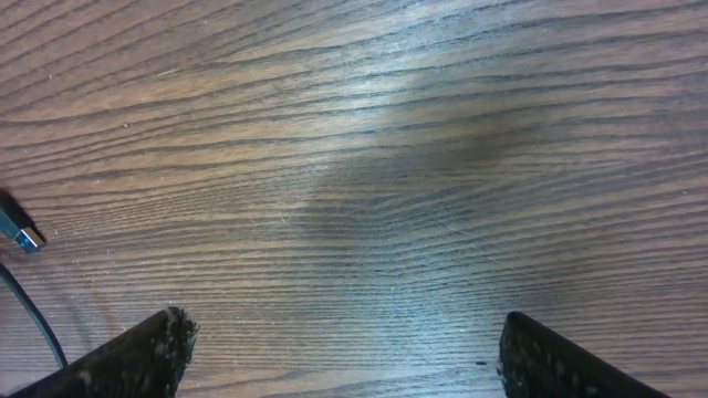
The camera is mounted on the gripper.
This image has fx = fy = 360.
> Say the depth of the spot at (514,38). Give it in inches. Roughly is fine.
5 in.
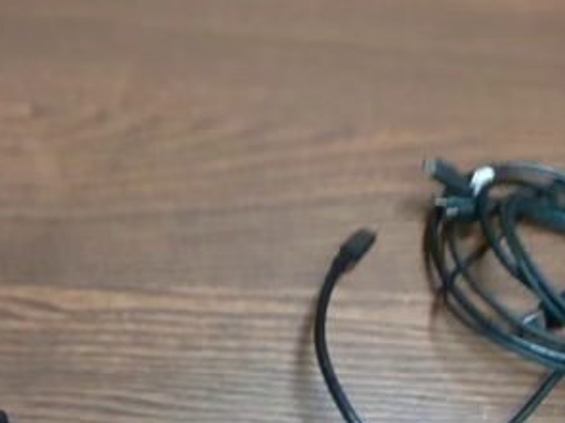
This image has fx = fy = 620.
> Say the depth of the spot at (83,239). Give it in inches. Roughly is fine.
12 in.
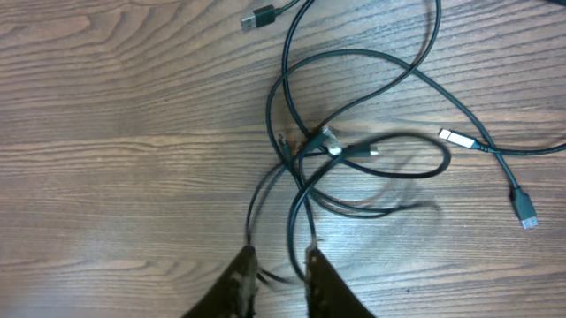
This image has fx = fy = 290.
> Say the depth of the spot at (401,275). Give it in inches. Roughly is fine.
13 in.
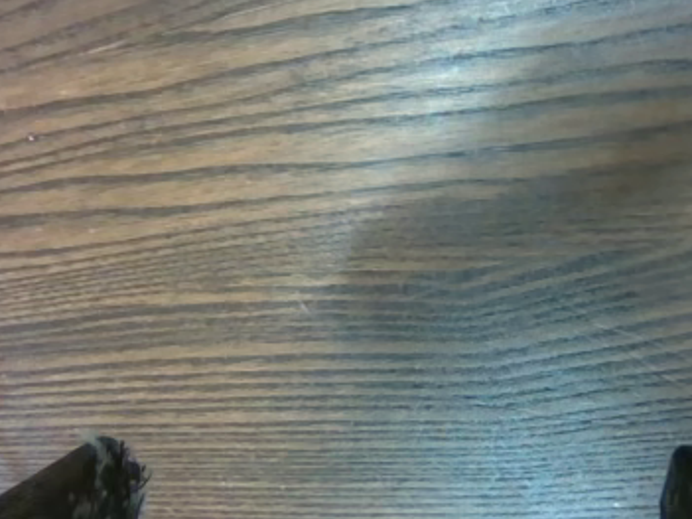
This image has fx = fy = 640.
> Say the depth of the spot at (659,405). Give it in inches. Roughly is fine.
6 in.
